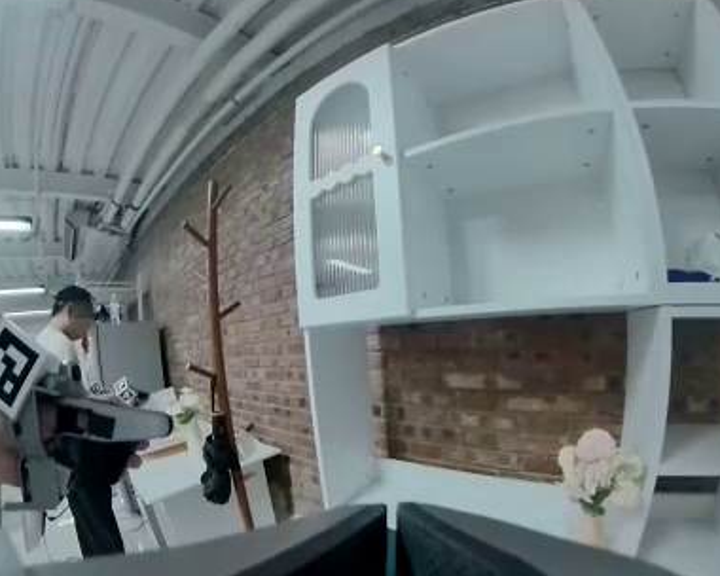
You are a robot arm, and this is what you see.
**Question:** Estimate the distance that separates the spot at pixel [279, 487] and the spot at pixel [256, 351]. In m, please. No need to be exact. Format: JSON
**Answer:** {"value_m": 0.7}

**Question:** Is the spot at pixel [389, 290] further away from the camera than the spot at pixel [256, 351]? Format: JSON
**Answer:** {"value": false}

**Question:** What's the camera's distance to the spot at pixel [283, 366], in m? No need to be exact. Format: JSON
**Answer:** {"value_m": 1.2}

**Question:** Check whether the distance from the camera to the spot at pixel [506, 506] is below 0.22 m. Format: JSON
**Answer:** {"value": false}

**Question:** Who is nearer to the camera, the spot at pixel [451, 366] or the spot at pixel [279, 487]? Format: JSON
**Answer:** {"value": "spot at pixel [451, 366]"}

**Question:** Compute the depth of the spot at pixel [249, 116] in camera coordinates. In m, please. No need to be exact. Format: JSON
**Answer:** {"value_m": 1.6}

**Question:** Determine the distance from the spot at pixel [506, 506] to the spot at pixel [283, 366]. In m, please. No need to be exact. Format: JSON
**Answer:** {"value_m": 1.0}

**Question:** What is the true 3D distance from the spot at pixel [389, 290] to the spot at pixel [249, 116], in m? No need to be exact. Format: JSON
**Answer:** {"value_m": 1.6}

